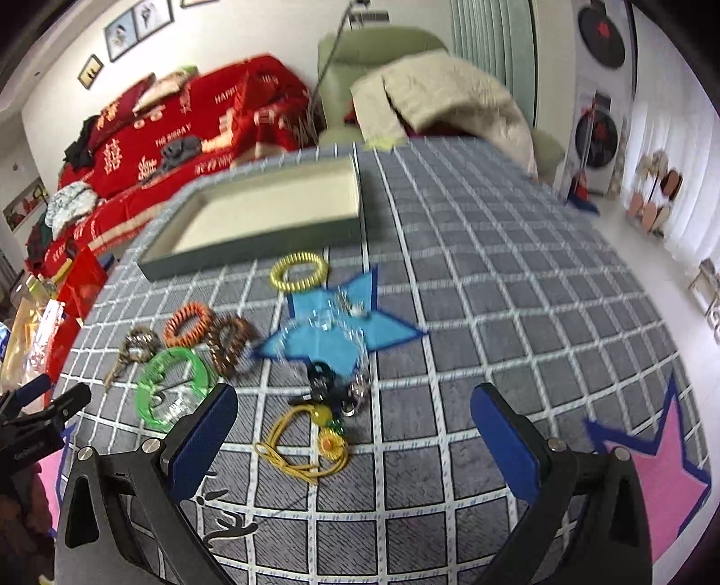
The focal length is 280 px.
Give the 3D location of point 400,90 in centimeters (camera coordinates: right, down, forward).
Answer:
(14.3, -63.9, 62.1)

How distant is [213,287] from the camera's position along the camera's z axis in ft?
0.888

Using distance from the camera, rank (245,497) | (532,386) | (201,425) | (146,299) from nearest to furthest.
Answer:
(201,425), (245,497), (532,386), (146,299)

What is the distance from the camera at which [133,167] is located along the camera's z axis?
4.335 ft

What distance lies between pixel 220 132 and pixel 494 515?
189.5cm

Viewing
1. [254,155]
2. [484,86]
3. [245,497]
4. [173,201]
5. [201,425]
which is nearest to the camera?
[201,425]

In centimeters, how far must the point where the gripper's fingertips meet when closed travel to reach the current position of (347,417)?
5.0

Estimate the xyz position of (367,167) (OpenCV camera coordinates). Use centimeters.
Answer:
(2.6, -23.8, 43.0)

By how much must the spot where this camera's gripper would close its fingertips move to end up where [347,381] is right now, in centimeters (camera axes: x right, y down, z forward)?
(-0.5, 1.4, 5.3)

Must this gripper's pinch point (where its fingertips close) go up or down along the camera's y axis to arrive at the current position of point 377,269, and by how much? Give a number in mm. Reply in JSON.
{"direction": "up", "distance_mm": 71}

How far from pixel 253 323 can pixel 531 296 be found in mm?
246

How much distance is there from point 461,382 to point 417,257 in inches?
5.18

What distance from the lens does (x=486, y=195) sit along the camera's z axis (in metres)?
0.330

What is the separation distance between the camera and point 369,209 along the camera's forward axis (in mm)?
328

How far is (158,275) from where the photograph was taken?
29.4cm

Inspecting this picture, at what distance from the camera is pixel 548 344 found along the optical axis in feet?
0.575

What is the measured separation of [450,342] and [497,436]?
11.7 centimetres

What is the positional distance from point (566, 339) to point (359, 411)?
0.572 feet

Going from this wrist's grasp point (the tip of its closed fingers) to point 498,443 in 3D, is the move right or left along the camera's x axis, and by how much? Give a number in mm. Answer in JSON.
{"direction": "right", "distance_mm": 49}

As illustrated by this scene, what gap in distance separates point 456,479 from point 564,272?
8.90 inches

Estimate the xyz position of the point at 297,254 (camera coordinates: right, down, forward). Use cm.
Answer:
(-5.5, -5.4, 27.4)

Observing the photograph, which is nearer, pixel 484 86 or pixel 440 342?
pixel 440 342

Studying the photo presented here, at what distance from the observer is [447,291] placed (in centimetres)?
22.4

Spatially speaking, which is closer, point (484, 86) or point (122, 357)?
point (122, 357)

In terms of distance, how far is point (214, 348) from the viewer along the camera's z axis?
8.00 inches

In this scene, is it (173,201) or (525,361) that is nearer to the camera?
(525,361)

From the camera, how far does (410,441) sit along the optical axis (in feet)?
0.492
